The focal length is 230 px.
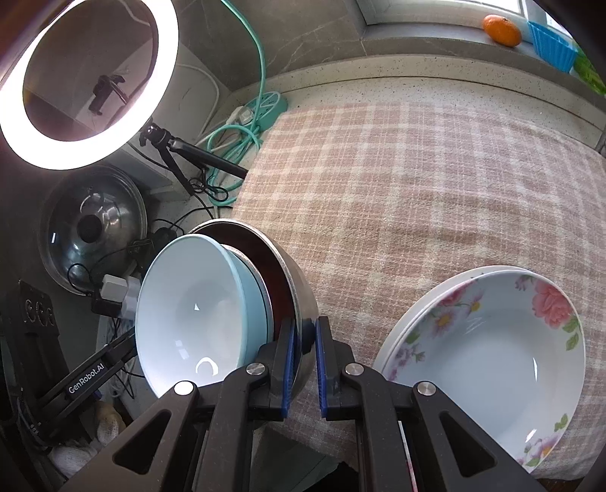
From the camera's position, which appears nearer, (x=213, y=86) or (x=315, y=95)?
(x=315, y=95)

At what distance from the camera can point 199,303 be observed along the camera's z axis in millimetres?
144

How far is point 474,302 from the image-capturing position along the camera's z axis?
0.121 metres

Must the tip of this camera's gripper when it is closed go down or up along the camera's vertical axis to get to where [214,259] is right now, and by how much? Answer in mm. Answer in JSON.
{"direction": "up", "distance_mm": 38}

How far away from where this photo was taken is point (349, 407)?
6.6 cm

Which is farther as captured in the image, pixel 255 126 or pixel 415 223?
pixel 255 126

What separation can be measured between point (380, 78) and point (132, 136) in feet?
1.414

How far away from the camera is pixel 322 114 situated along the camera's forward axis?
0.307 m

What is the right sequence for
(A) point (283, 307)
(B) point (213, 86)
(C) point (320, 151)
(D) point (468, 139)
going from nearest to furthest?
(A) point (283, 307) < (D) point (468, 139) < (C) point (320, 151) < (B) point (213, 86)

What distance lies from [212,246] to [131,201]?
0.519 metres

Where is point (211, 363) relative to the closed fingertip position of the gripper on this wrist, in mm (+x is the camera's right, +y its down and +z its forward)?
(-61, 28, 3)

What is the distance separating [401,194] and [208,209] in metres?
0.331

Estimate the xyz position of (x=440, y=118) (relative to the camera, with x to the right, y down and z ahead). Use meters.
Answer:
(0.175, -0.186, 0.220)

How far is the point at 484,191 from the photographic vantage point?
175mm

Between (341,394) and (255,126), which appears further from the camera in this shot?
(255,126)

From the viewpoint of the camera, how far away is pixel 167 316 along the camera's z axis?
0.146m

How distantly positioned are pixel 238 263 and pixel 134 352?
119 millimetres

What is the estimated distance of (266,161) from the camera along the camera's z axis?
318 mm

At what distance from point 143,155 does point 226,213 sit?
215 mm

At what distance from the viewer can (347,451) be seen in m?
0.167

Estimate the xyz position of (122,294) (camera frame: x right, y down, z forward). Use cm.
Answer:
(-36.5, 6.4, 36.3)

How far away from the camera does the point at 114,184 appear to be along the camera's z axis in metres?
0.417

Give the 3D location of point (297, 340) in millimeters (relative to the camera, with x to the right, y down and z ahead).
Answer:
(-4, 39, 113)

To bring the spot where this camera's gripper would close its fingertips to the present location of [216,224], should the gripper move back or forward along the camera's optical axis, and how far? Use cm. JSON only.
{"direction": "forward", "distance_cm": 2.2}

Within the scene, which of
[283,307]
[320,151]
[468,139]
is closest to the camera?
[283,307]

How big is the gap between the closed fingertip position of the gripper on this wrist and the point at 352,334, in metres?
0.089

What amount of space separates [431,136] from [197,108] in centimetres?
48.6
